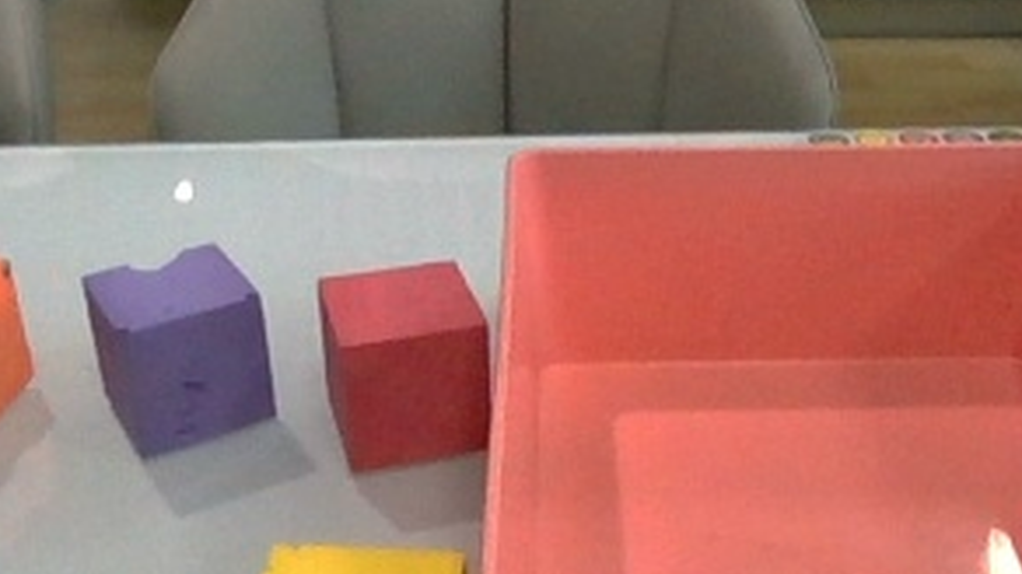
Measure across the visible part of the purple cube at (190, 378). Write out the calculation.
Real span ≈ 7.5 cm
Edge pixels: (163, 267), (206, 440)
Apparent span = √((206 − 163)² + (440 − 267)²) = 178 px
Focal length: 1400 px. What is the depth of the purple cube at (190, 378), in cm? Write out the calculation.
Depth = focal length × real span ÷ apparent span = 1400 × 7.5 ÷ 178 = 59.0 cm
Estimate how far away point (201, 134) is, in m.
1.00
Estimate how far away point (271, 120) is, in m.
1.04
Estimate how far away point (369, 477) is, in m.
0.57
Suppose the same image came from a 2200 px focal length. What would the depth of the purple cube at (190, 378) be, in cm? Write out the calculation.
Depth = focal length × real span ÷ apparent span = 2200 × 7.5 ÷ 178 = 92.7 cm
